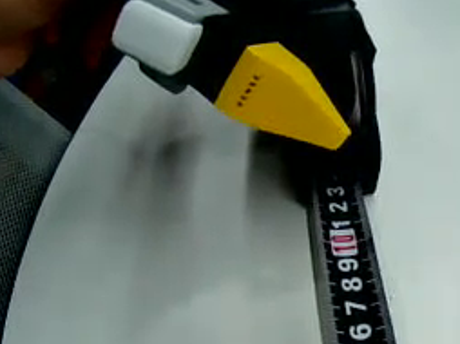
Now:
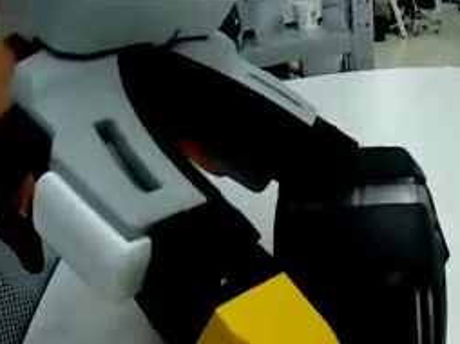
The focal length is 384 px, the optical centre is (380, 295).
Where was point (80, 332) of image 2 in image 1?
[100, 170]
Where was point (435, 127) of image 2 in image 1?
[395, 7]
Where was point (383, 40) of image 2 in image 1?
out of view
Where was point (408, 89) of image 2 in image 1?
out of view
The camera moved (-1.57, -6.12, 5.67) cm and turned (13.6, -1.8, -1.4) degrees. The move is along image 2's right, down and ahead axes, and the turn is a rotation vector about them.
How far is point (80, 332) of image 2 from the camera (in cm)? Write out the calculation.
Same point in image 1: (100, 170)
Lens distortion: too large to triangulate
Depth by eye ≈ 16.9 cm
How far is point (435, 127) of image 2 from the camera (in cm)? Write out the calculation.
Same point in image 1: (395, 7)
Lens distortion: too large to triangulate
Depth by eye ≈ 29.6 cm
